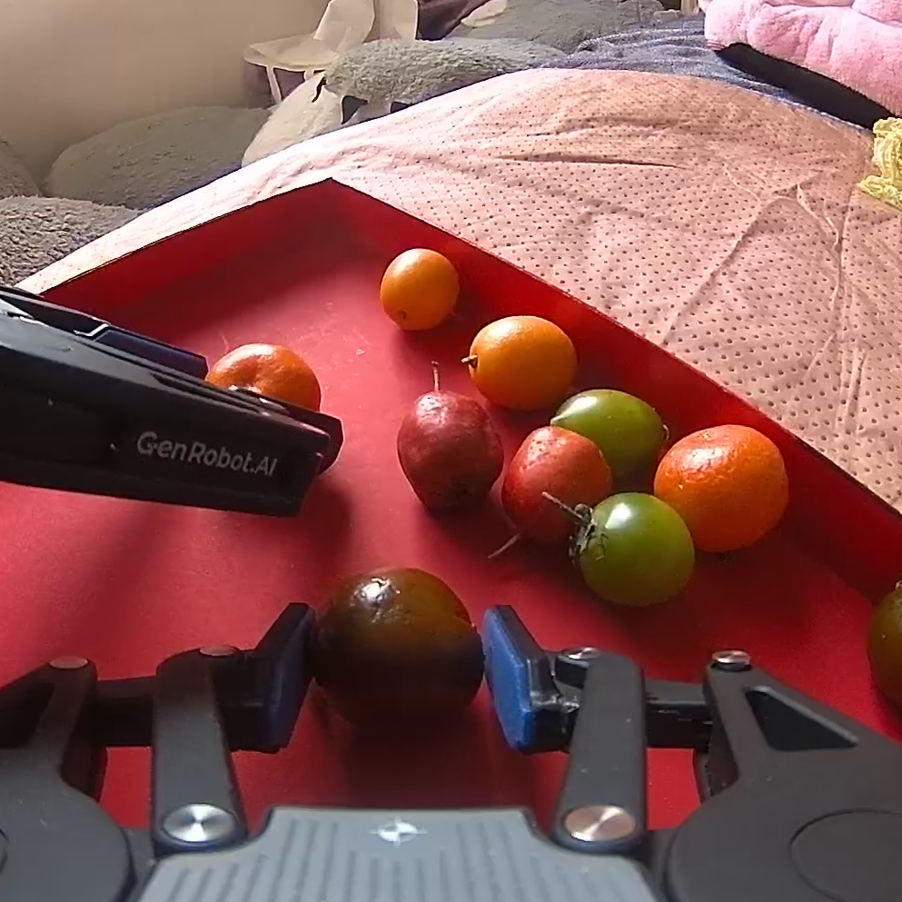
- For someone facing the camera, would it be right to tell them the red fruit near x=555, y=472 is on their left compared to the grey plush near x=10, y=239?
- Yes.
- Rejecting the object shown lower in the frame, which of the red fruit near x=555, y=472 or the grey plush would be chosen?
- The grey plush.
- Approaching the grey plush to sweep it over to the red fruit near x=555, y=472: come at it from the left or right, in camera terms?
- Left.
- Is it correct to say that the red fruit near x=555, y=472 sits farther from the camera than the grey plush?
- No.
